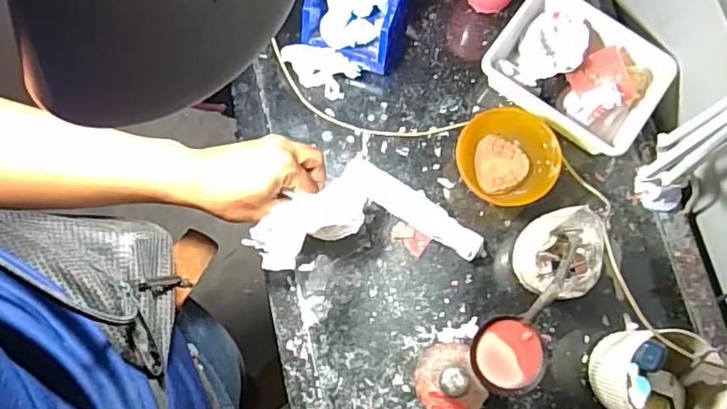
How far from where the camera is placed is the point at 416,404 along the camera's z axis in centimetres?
62.5

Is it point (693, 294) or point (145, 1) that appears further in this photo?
point (693, 294)

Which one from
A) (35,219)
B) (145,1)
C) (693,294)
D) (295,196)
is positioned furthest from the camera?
(693,294)

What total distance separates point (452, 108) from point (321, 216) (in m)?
0.25

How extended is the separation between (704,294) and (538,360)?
251 mm

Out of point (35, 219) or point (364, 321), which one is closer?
point (35, 219)

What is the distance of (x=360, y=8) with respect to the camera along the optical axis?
0.68m

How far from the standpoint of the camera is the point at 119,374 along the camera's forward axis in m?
0.37

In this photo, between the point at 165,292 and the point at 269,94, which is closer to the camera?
the point at 165,292

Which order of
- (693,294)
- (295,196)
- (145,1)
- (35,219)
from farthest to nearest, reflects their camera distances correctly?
1. (693,294)
2. (295,196)
3. (35,219)
4. (145,1)

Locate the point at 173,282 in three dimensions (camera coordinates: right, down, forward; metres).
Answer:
(-0.145, 0.059, 0.460)

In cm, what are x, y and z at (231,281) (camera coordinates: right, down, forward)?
(-29.8, 17.4, 135.1)

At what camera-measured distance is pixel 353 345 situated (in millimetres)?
641

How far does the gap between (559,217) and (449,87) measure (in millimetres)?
214

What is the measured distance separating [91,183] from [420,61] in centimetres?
39.8

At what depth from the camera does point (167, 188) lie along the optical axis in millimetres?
495

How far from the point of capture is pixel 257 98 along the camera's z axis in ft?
2.30

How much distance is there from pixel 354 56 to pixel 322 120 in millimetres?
84

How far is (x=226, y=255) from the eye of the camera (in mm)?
1355

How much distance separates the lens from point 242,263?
1.36m

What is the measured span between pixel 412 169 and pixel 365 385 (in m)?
0.24

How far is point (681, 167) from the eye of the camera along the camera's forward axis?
1.759 ft

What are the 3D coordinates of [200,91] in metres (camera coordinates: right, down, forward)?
(-0.077, -0.054, 0.279)
